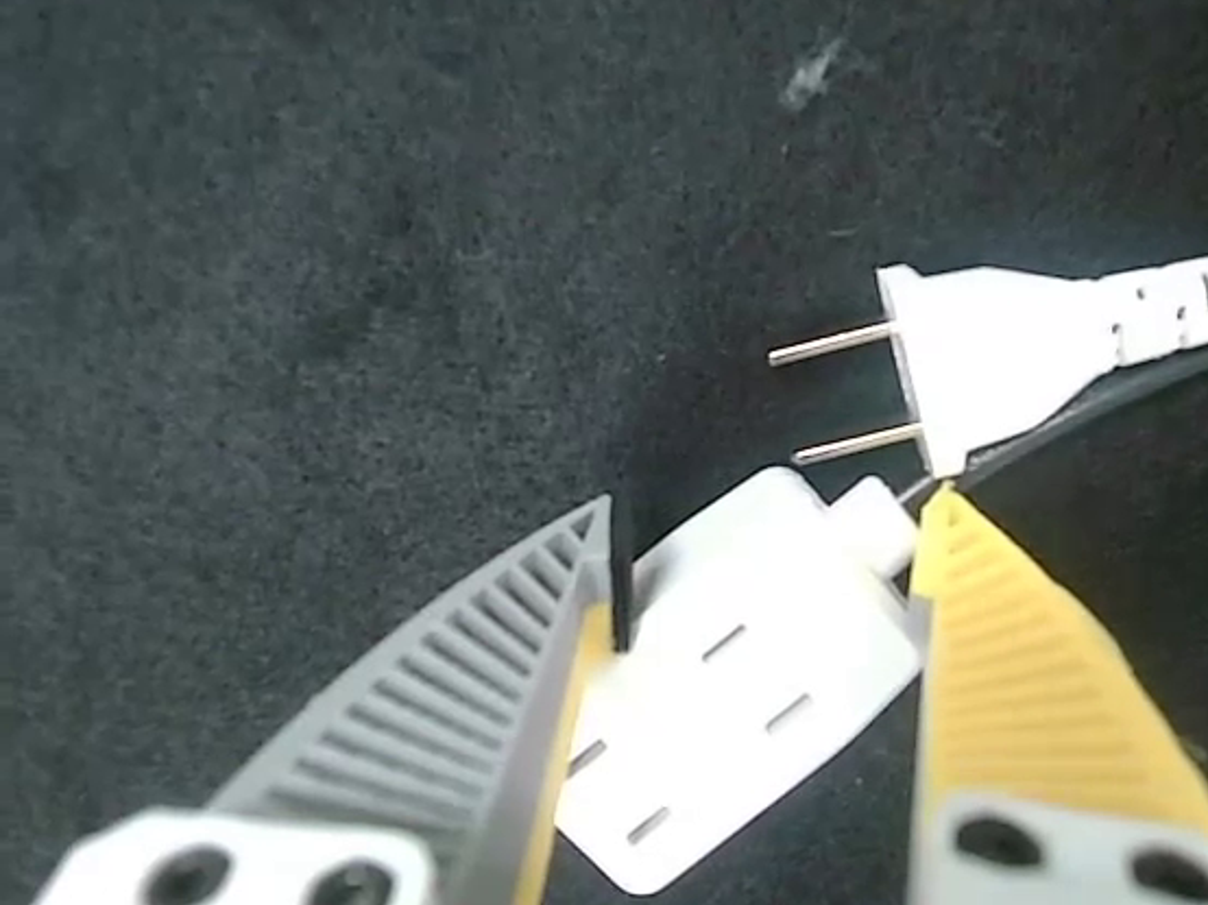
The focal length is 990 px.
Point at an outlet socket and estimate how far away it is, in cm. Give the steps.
Location: (744, 681)
Endpoints: (642, 557), (814, 771)
Apparent span = sqrt((814 - 642)^2 + (771 - 557)^2) = 275 px
Actual span ≈ 3.3 cm
Depth = focal length * actual span / apparent span = 990 * 3.3 / 275 = 11.9 cm
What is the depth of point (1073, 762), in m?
0.083
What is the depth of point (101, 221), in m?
0.125
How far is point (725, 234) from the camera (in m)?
0.121
